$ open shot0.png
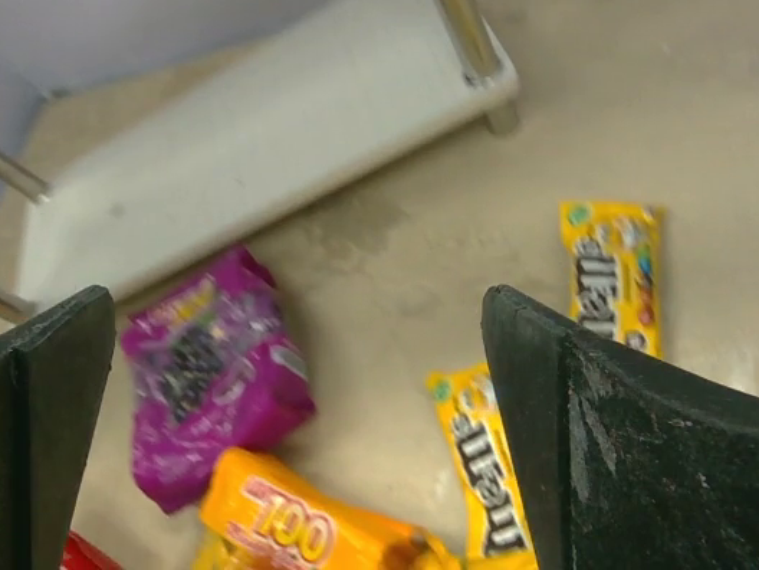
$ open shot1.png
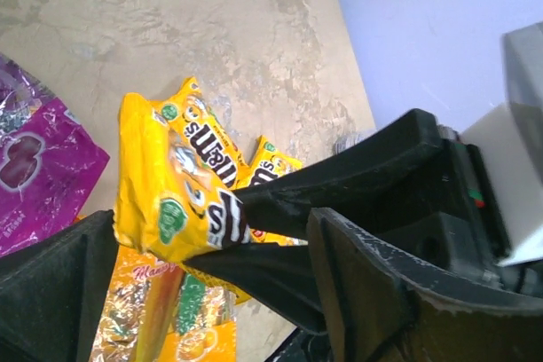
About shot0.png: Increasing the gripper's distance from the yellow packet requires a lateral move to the left.
